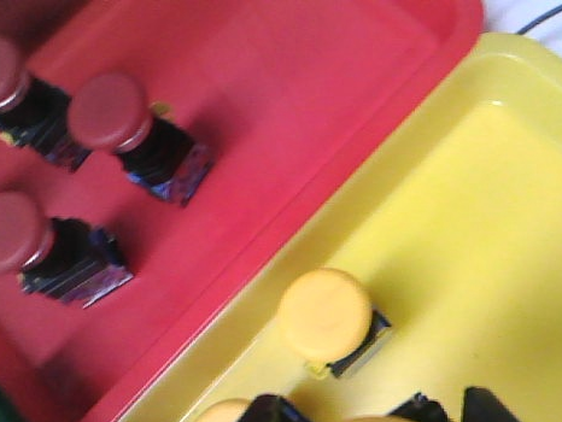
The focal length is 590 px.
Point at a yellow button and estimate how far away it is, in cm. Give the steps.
Position in the image: (326, 308)
Edge pixels: (292, 347), (358, 282)
Span in pixels = sqrt((358 - 292)**2 + (347 - 282)**2) = 93 px
True span ~ 3.7 cm
Depth = focal length * true span / span in pixels = 590 * 3.7 / 93 = 23.5 cm
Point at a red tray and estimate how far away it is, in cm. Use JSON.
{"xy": [293, 87], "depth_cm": 35.1}
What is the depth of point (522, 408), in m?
0.28
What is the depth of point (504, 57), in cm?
30.9
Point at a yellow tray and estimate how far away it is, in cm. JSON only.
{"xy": [556, 258], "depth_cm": 30.0}
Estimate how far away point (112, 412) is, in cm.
28.3
